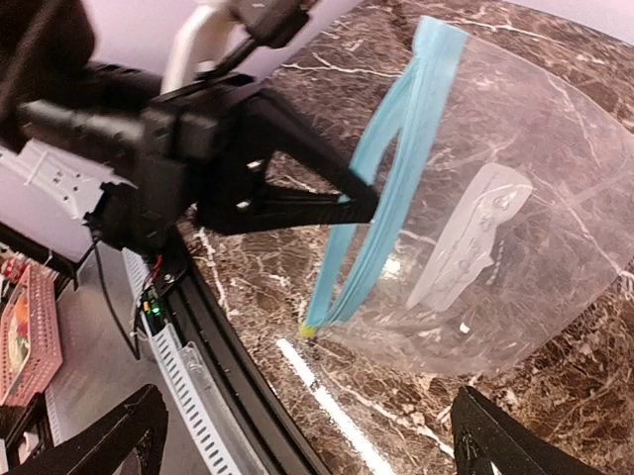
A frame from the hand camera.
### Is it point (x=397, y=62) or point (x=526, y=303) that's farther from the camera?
Point (x=397, y=62) is deeper.

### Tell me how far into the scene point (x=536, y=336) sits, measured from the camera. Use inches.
9.6 in, roughly.

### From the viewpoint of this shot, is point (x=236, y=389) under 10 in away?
No.

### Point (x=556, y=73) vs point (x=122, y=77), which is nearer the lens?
I'd say point (x=122, y=77).

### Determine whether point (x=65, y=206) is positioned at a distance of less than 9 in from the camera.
No.

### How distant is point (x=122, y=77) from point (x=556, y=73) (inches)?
My estimate is 19.6 in.

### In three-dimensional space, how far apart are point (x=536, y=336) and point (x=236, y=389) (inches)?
Somewhere around 12.3 in.

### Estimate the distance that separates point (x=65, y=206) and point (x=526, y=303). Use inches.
Roughly 21.2 in.

